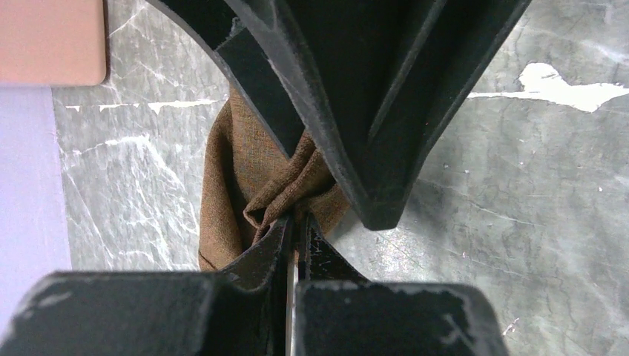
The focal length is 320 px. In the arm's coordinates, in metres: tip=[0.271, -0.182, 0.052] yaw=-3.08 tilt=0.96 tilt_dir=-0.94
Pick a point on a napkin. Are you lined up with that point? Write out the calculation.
Napkin: at (238, 164)
Where the gripper would land, going straight down: (326, 210)
Error right in the picture ≈ -0.066 m
Error up in the picture ≈ 0.020 m
Picture right, in the arm's axes = (cos(yaw), sin(yaw)) = (cos(-3.08), sin(-3.08)) = (-0.998, -0.062)
Picture up, in the arm's axes = (-sin(yaw), cos(yaw)) = (0.062, -0.998)
Move = error right · picture right + error up · picture up = -0.066 · (-0.998, -0.062) + 0.020 · (0.062, -0.998) = (0.067, -0.016) m
Goal = tip + move = (0.271, -0.182) + (0.067, -0.016) = (0.338, -0.198) m
Length of the move = √(0.067² + (-0.016)²) = 0.069 m
Lined up (within 0.02 m)? 0.069 ≥ 0.02, so no
